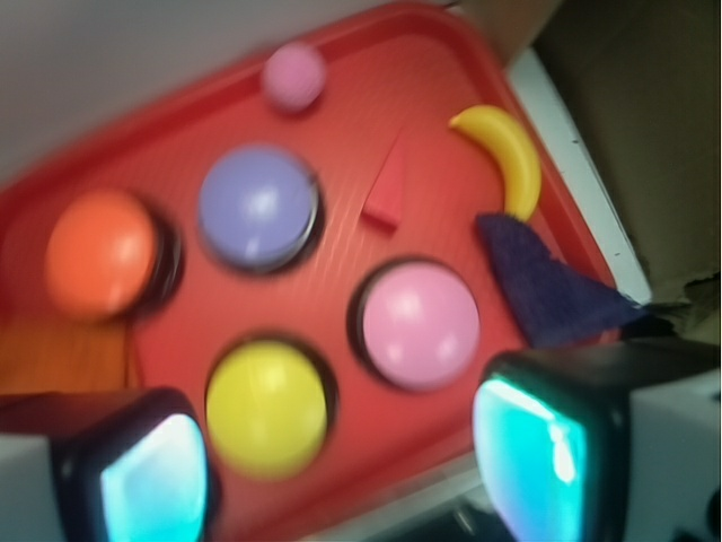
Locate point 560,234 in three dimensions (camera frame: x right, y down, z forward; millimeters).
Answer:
(156, -30, 261)

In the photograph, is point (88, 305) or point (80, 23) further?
point (88, 305)

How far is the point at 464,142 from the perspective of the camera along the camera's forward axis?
0.883ft

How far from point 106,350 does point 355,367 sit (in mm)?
171

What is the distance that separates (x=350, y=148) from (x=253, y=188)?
8.0 centimetres

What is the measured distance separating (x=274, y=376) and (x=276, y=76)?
7.79 inches

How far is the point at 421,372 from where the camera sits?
22.8cm

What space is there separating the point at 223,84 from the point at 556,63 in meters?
0.259

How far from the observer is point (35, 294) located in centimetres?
26.2

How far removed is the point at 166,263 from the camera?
25.1 centimetres

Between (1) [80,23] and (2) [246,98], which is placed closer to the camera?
(1) [80,23]

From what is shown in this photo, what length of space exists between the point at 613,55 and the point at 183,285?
0.339m

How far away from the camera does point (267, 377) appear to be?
0.227m

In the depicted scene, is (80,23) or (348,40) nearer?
(80,23)

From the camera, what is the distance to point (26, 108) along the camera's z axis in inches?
8.87

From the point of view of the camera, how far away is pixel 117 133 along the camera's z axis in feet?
0.850

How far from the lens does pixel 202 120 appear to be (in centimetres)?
27.1

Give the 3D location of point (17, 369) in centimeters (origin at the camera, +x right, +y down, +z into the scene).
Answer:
(-22.0, 6.3, 23.2)

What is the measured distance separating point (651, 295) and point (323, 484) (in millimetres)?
283

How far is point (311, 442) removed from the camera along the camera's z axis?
229mm

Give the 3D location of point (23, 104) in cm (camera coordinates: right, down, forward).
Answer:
(-21.1, -11.3, 22.2)
